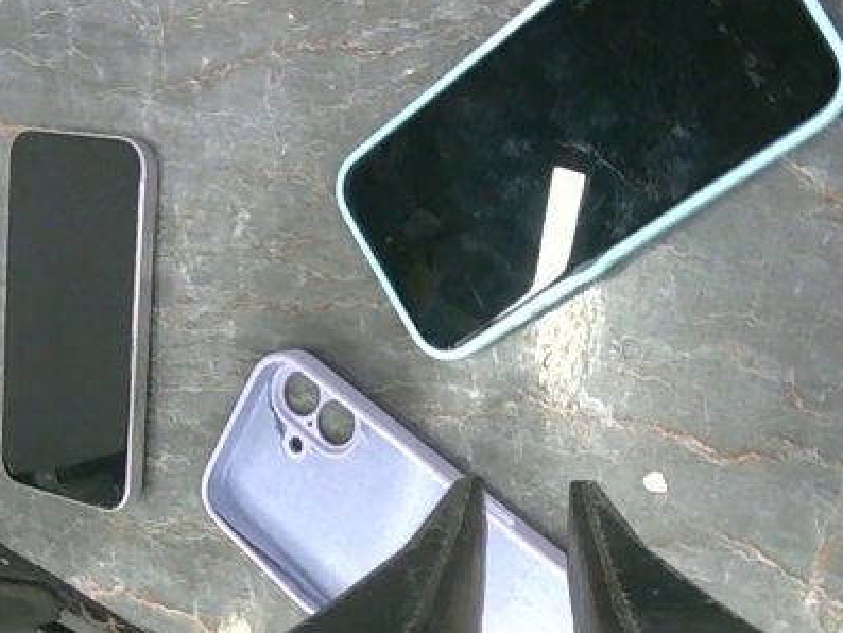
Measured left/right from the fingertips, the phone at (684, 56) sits 0.043 metres to the right.
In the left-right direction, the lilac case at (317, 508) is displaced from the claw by 0.078 metres to the left.
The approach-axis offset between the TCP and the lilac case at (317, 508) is 0.082 metres.
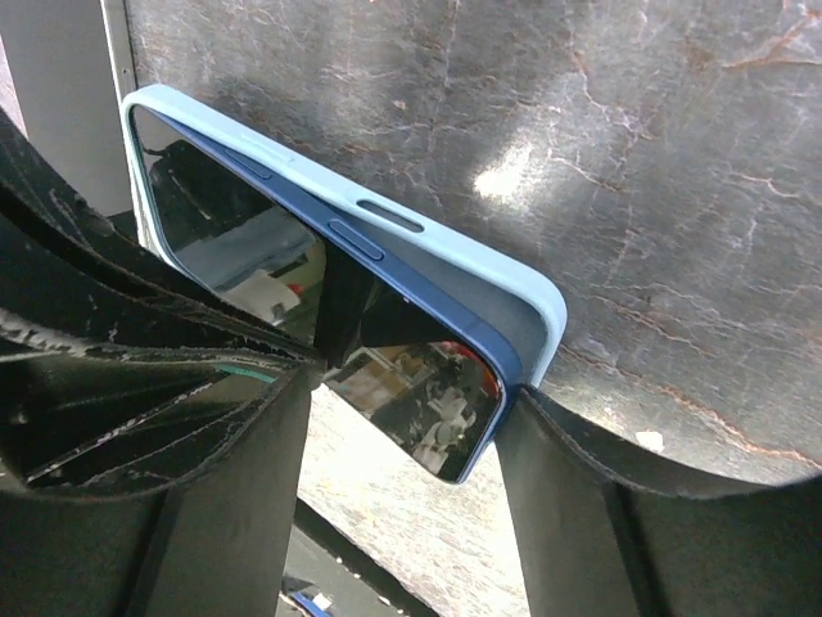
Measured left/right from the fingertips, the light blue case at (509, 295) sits 0.026 metres to the right.
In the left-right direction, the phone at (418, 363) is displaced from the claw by 0.005 metres to the right.
